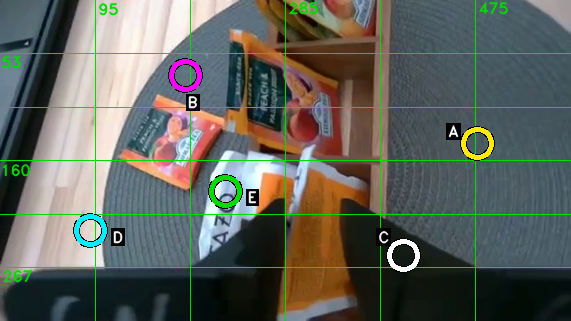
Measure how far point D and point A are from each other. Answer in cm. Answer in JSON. {"estimate_cm": 29.9}
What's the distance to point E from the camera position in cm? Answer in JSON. {"estimate_cm": 14.6}
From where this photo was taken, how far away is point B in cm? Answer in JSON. {"estimate_cm": 26.3}
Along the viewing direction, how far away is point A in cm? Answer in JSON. {"estimate_cm": 18.6}
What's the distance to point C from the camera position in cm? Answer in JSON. {"estimate_cm": 6.3}
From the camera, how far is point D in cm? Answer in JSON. {"estimate_cm": 23.7}
